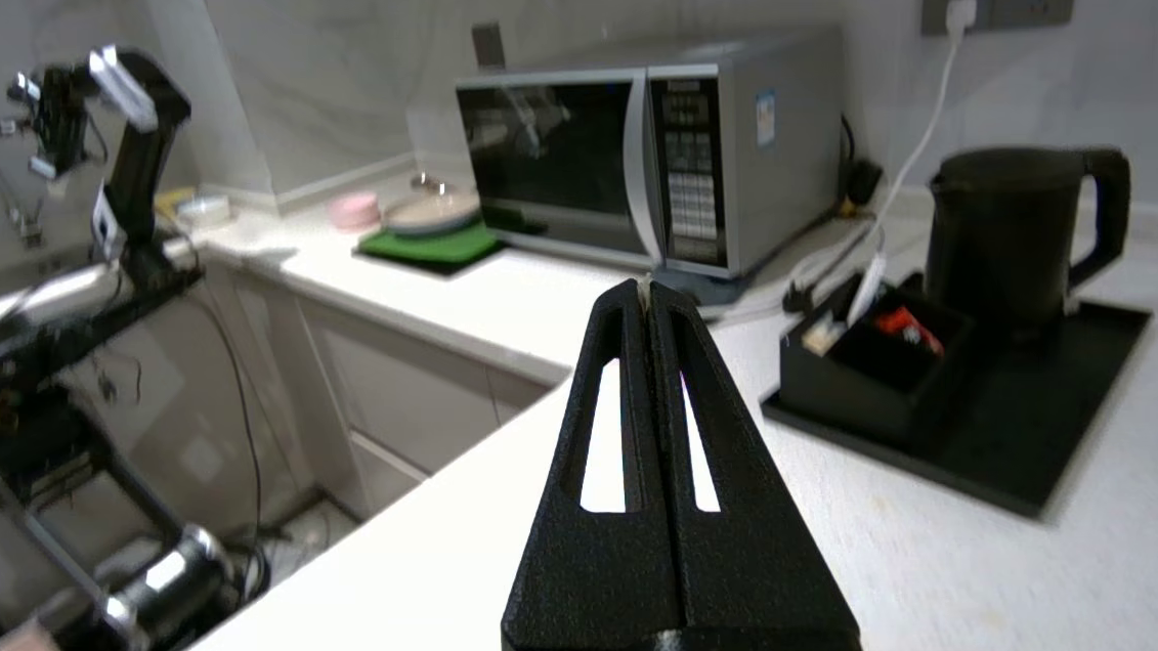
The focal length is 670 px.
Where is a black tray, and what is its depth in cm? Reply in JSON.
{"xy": [996, 450], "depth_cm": 54.9}
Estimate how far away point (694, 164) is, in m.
0.80
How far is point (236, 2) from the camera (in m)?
1.37
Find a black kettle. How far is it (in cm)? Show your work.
Position in the image: (1005, 273)
Edge pixels: (930, 235), (1124, 245)
Size in the image = √((1124 - 930)² + (245 - 235)²) = 194 px
Real size ≈ 19.1 cm
Depth = focal length · real size / size in the image = 670 · 19.1 / 194 = 66.0 cm
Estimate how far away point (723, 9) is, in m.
1.05
